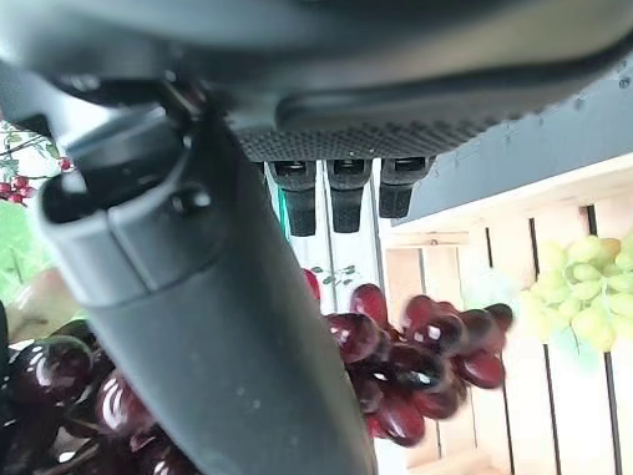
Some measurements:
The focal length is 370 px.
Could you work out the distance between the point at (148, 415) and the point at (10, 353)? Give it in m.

Close to 0.052 m.

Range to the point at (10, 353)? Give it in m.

Somewhere near 0.114 m.

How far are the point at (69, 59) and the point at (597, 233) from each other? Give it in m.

They're about 0.484 m apart.

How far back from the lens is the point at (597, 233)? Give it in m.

0.409 m.

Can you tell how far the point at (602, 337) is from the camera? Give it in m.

About 0.387 m from the camera.

